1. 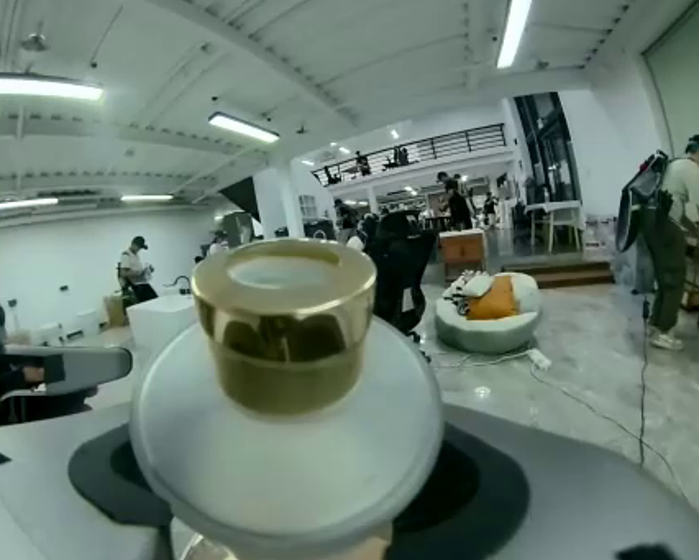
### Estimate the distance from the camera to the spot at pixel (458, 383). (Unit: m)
Roughly 1.51m

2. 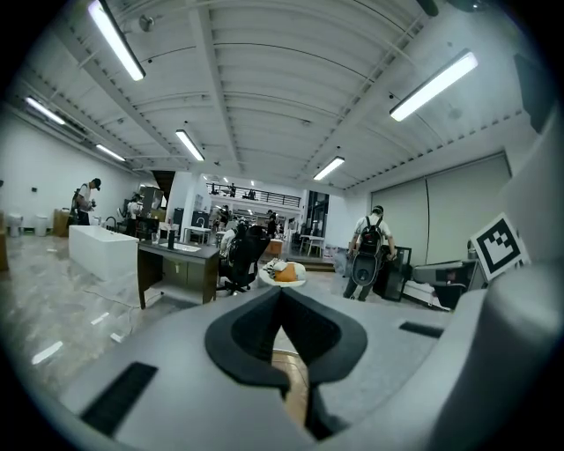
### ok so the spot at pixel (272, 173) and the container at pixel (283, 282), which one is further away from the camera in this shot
The spot at pixel (272, 173)

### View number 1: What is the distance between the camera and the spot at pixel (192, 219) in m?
Roughly 5.40m

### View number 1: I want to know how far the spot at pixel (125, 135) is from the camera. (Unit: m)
Roughly 1.88m

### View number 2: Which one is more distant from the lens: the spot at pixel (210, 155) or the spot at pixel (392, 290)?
The spot at pixel (210, 155)

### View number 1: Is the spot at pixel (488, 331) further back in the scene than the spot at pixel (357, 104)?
Nope

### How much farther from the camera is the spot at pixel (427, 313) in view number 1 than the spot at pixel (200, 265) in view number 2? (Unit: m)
1.35m

